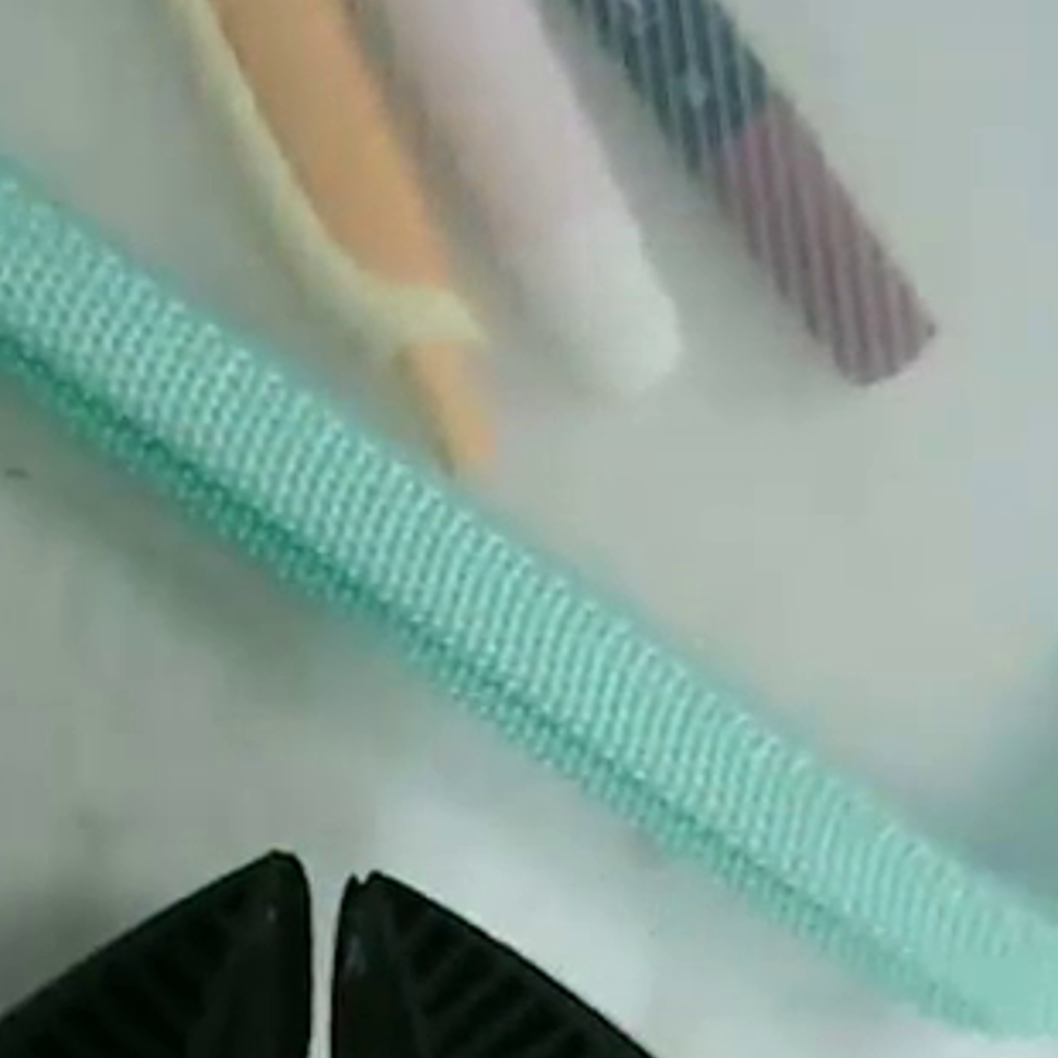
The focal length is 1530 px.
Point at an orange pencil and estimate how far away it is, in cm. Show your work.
Position in the image: (261, 8)
Endpoints: (266, 208), (403, 147)
Size in pixels = √((403 − 266)² + (208 − 147)²) = 150 px
Physical size ≈ 1.6 cm
Depth = focal length × physical size / size in pixels = 1530 × 1.6 / 150 = 16.3 cm
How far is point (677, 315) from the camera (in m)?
0.165
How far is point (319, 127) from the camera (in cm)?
15.7
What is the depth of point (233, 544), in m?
0.148
